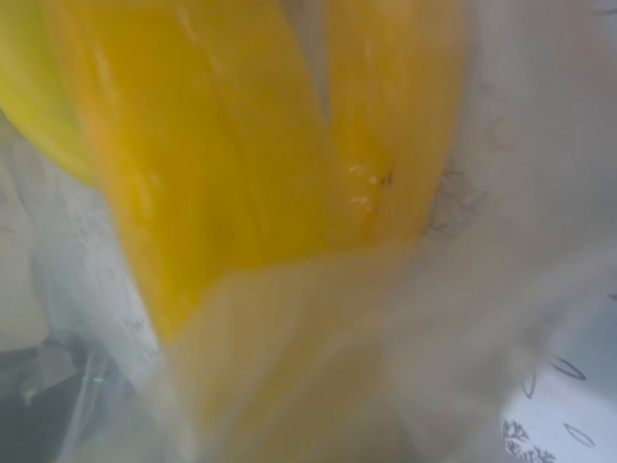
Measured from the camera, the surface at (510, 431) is 113 millimeters away.
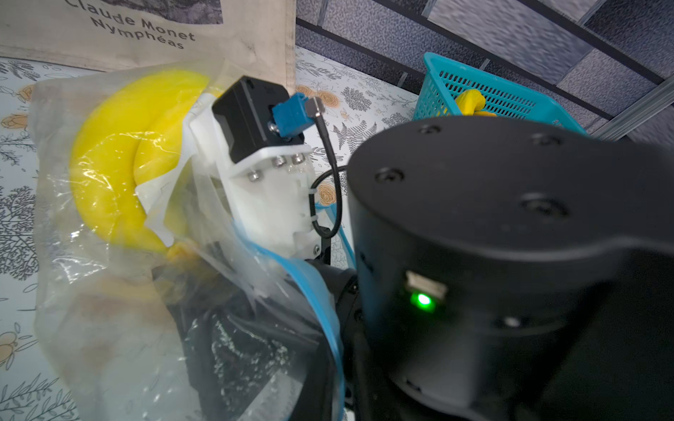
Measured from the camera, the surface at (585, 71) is 516 millimeters away.
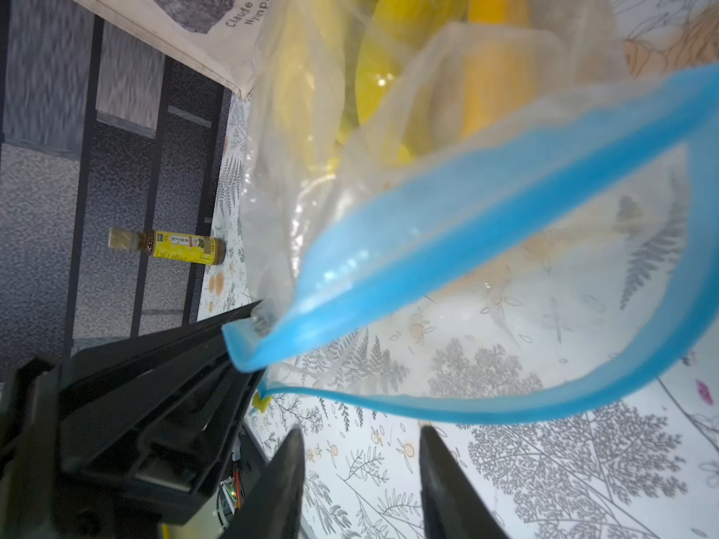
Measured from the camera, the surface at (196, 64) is 440 millimeters away.
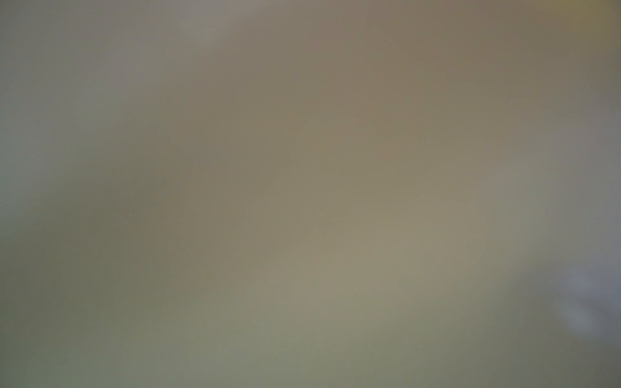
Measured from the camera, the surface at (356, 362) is 37 millimeters away.
